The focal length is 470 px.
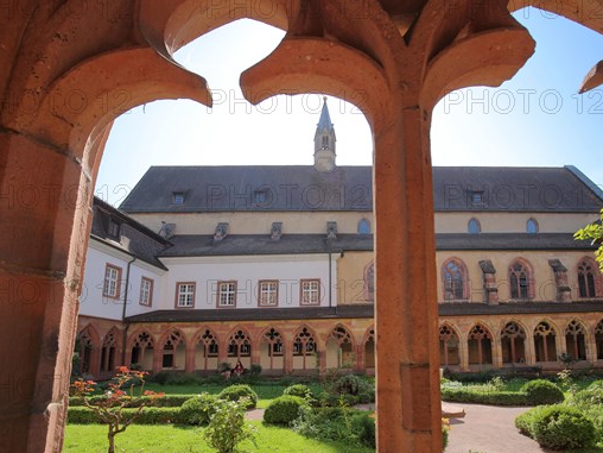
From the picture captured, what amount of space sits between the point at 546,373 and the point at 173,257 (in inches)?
764

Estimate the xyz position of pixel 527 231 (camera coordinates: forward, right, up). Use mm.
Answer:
(28623, 14135, -299)

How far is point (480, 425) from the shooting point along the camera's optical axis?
11.0 meters

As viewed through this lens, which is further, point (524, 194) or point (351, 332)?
point (524, 194)

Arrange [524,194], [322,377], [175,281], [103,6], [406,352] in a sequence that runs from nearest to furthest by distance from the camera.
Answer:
1. [406,352]
2. [103,6]
3. [322,377]
4. [175,281]
5. [524,194]

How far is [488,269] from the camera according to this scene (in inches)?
980

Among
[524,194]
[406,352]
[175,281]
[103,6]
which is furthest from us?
[524,194]

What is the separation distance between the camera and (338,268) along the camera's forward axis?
2571 centimetres

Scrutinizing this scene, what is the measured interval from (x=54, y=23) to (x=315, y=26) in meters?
0.95

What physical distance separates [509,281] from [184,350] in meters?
18.0

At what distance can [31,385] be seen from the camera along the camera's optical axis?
1.54 meters

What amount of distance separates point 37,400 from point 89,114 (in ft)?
3.35

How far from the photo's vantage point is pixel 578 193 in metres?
30.4

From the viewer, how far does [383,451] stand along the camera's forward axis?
60.9 inches

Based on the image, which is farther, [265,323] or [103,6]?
[265,323]

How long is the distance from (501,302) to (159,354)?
17913 millimetres

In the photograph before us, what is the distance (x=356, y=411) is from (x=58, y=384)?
390 inches

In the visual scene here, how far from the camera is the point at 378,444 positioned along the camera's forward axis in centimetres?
155

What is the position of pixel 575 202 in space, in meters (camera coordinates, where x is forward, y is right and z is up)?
(29.61, 17.77, 1.54)

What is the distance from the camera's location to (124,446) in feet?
27.8

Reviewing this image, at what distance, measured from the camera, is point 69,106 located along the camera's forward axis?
5.73 feet

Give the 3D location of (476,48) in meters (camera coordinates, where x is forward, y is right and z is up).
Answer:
(1.83, 0.70, 0.71)

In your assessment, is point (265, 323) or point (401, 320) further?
point (265, 323)
